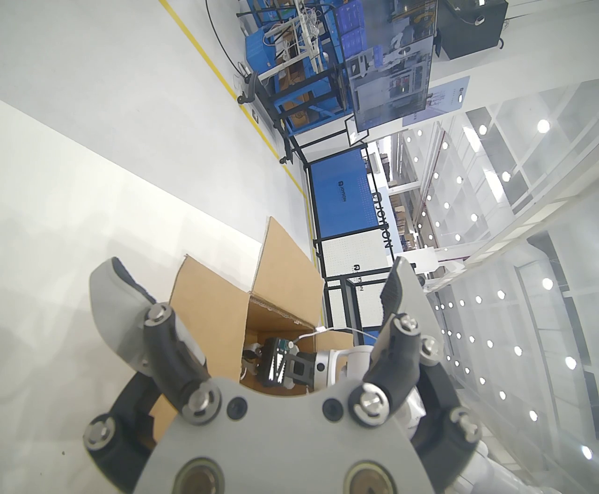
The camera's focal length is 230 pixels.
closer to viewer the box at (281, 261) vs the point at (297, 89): The box at (281, 261)
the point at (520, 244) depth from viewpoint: 3.65 m
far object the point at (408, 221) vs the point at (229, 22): The point at (408, 221)
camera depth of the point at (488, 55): 2.32 m
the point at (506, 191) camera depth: 3.53 m
